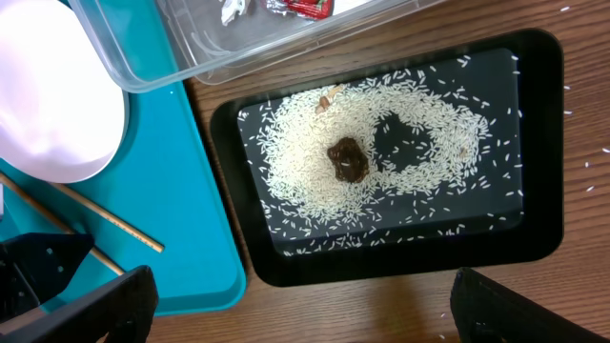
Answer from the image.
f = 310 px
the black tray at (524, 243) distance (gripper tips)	282 millimeters.
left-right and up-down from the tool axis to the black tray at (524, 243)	Right 205 millimeters; down 109 millimeters.
